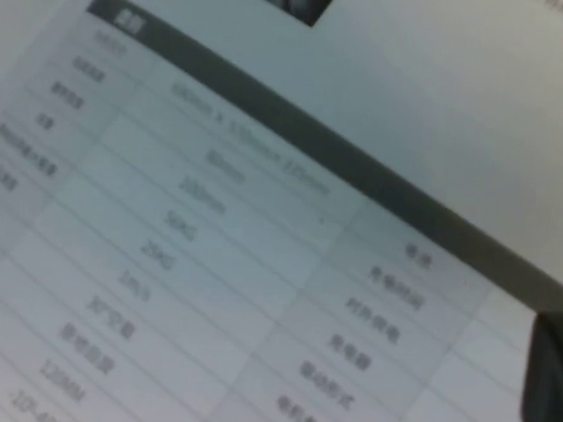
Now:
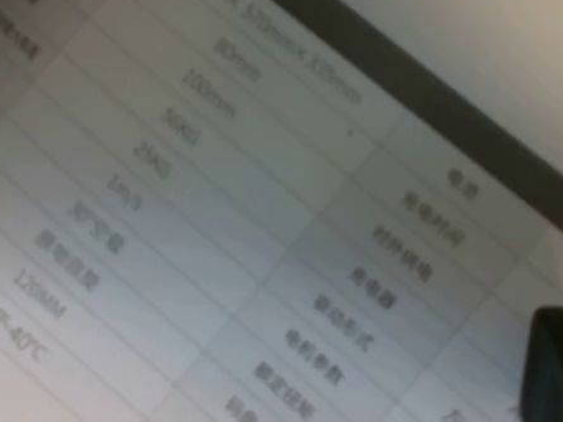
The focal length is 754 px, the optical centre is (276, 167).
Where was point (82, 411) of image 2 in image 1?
out of view
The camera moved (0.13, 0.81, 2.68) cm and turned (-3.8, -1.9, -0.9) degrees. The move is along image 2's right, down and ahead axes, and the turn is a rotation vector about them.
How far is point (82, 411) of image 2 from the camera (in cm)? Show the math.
In image 1: out of view, so can't triangulate
Depth ~ 13.6 cm
